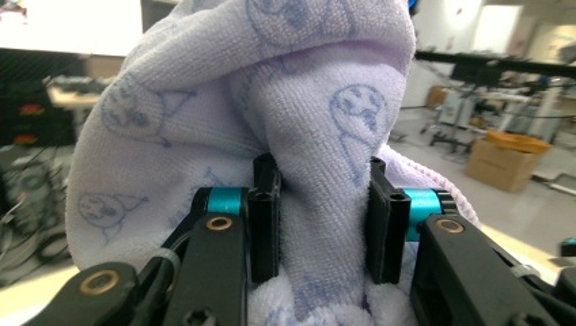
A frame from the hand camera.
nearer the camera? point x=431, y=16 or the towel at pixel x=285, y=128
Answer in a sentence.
The towel at pixel x=285, y=128 is nearer.
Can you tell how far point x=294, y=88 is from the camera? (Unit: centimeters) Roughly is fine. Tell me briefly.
8 centimeters.
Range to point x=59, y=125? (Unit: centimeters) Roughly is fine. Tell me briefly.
Depth: 220 centimeters.
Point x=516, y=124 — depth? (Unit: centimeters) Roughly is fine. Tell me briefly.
Depth: 309 centimeters.
